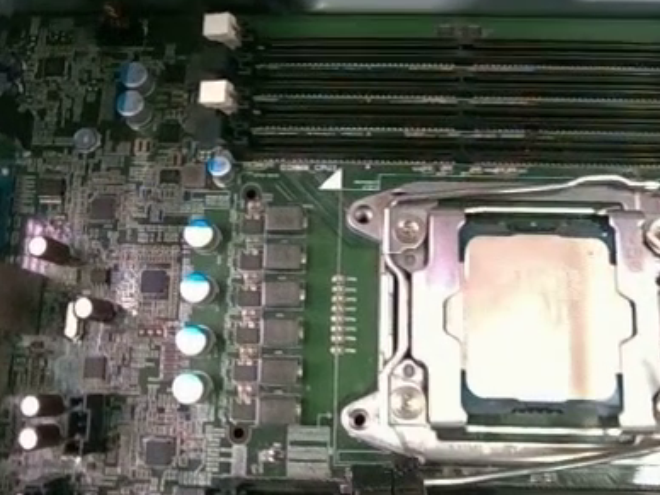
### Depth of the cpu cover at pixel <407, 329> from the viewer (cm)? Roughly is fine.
Roughly 18 cm from the viewpoint.

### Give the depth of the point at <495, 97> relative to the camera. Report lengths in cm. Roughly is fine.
It's about 19 cm away.

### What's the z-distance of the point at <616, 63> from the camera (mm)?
Estimated at 193 mm.

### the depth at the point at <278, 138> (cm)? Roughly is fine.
Looks like 19 cm.

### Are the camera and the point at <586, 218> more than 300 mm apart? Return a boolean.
False

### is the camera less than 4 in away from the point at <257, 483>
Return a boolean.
False

